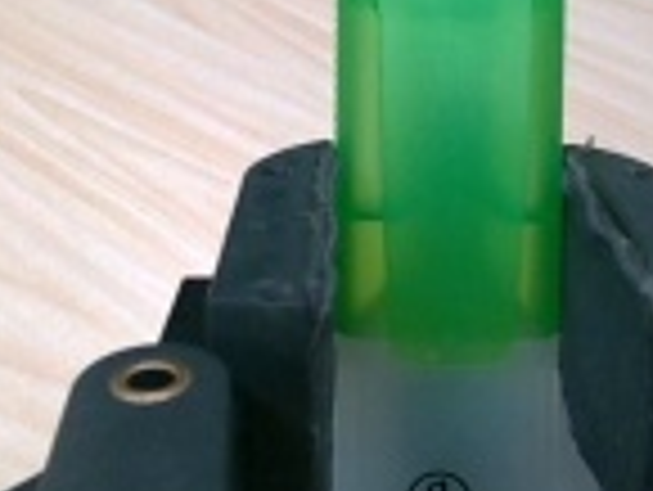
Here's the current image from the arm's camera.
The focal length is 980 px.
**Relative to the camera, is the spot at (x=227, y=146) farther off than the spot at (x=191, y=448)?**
yes

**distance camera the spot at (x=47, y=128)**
313 millimetres

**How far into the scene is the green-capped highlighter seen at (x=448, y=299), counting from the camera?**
92 millimetres

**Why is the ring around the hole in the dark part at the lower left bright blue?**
It is not blue; it is brass-coloured.

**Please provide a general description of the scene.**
A translucent object with a green upper section and a pale, greyish lower section is positioned between two dark gripper jaws. A dark part with a metal-rimmed hole is visible at the lower left. The background is a light surface with a streaked grain pattern.

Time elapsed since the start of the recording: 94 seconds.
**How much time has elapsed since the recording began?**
A total of 94 seconds has elapsed since the recording began.

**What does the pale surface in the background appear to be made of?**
It appears to be made of wood or a wood-patterned laminate.

